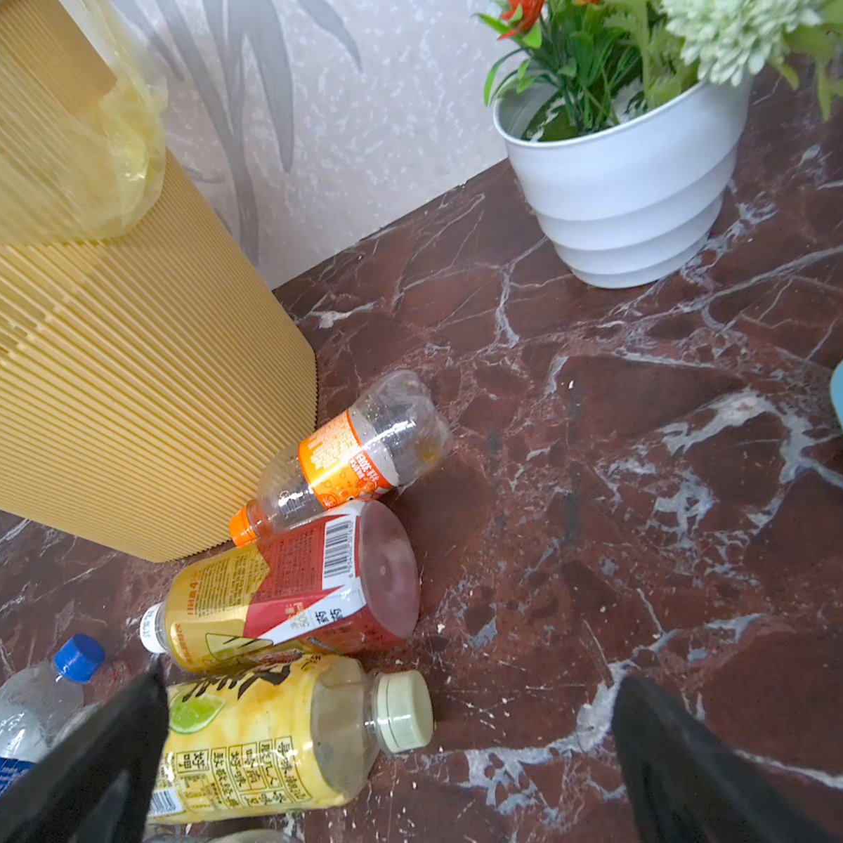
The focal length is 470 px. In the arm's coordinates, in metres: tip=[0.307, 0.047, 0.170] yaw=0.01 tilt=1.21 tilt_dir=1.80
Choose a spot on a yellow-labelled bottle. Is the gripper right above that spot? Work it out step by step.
Yellow-labelled bottle: at (282, 733)
Where the gripper would land: (560, 771)
Offset right in the picture ≈ -0.108 m
Offset up in the picture ≈ 0.015 m
Picture right, in the arm's axes = (cos(yaw), sin(yaw)) = (cos(0.01), sin(0.01)) = (1.000, 0.010)
Picture up, in the arm's axes = (-sin(yaw), cos(yaw)) = (-0.010, 1.000)
Move = offset right × picture right + offset up × picture up = -0.108 × (1.000, 0.010) + 0.015 × (-0.010, 1.000) = (-0.108, 0.014) m
Target = tip + move = (0.307, 0.047) + (-0.108, 0.014) = (0.199, 0.061) m
Distance to move = √((-0.108)² + 0.014²) = 0.109 m
Lined up (within 0.02 m)? 0.109 ≥ 0.02, so no
